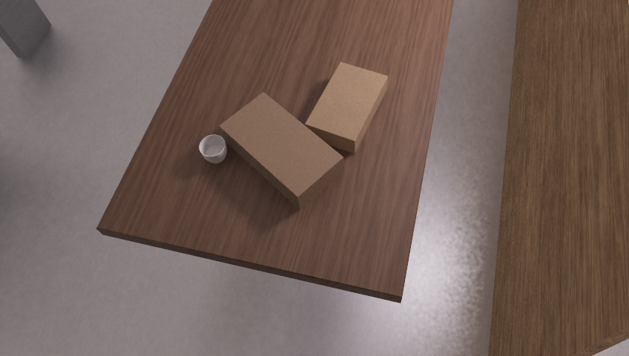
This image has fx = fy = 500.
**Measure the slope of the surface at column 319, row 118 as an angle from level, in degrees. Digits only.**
0

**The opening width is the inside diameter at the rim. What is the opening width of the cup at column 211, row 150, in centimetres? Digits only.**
4.4

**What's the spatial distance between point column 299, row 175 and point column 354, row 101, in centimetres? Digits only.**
18.1

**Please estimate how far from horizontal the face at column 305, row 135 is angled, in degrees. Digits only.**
0

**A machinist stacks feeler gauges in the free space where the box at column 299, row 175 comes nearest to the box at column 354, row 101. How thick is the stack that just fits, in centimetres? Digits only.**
0.4

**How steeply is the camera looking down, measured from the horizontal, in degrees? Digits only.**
60

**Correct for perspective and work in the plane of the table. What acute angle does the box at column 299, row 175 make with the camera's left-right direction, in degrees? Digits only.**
46

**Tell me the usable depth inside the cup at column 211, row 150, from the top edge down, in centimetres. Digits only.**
2.6

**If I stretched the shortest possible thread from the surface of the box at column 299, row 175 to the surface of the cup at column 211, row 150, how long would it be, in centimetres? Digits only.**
0.8

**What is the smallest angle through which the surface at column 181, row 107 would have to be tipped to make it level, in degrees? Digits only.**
0

